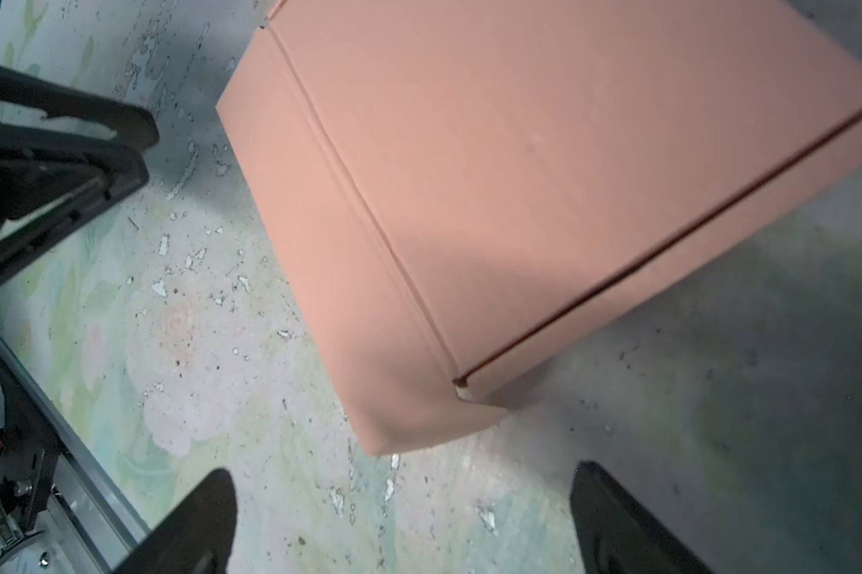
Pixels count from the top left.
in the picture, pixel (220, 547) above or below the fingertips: Below
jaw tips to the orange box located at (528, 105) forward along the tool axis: 1.7 inches
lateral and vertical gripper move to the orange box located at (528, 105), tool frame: Right 1.3 inches and up 2.8 inches
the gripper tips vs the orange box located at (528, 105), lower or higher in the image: Lower
